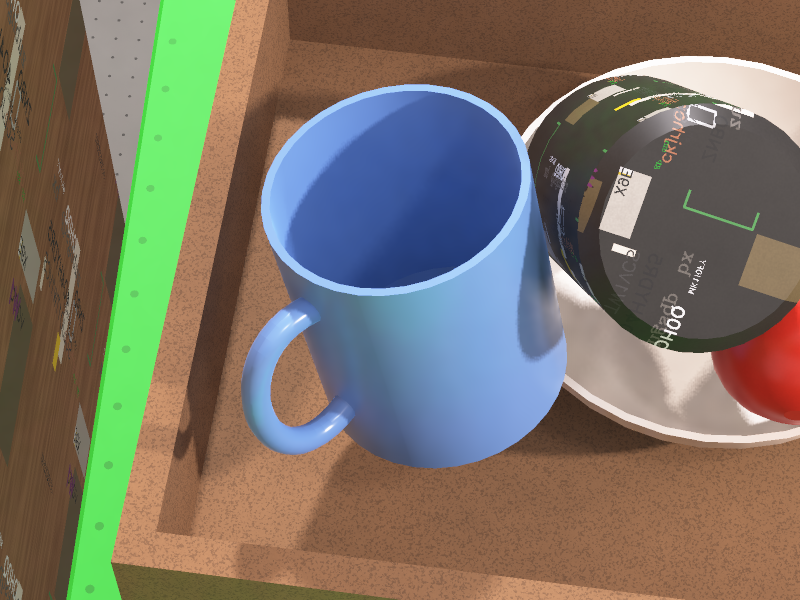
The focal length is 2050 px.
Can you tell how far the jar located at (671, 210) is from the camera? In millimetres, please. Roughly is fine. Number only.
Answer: 665
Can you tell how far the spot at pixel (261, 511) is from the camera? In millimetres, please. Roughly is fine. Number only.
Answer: 798
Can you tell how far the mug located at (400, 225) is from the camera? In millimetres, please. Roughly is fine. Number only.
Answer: 767
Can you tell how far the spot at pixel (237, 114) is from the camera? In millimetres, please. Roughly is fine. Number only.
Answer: 806
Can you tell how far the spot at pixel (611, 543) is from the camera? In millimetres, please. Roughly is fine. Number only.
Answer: 793
